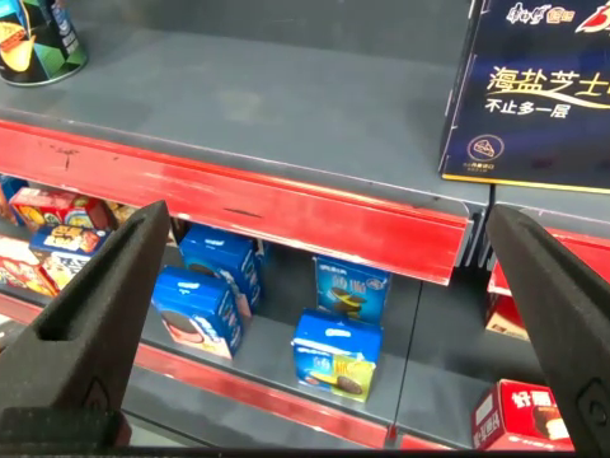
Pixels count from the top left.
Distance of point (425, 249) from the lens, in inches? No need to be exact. 9
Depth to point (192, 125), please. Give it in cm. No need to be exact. 27
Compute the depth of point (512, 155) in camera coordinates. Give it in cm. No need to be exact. 21
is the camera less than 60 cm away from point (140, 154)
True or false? true
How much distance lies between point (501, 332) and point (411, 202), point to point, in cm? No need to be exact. 45
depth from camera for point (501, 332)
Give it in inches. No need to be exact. 23
